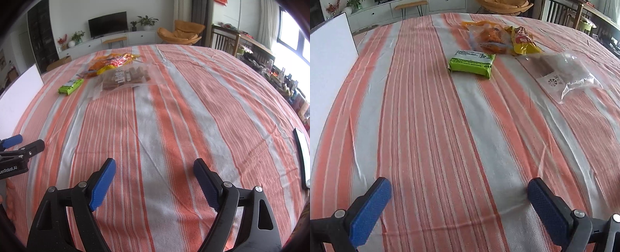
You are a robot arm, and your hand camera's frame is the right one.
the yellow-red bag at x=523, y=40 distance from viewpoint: 23cm
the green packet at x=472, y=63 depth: 19cm
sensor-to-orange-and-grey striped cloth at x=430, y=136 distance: 14cm
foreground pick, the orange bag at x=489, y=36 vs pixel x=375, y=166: pixel x=375, y=166
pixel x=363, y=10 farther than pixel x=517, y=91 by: 147cm
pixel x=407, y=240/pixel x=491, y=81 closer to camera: pixel x=407, y=240
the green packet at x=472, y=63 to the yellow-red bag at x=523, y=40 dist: 12cm
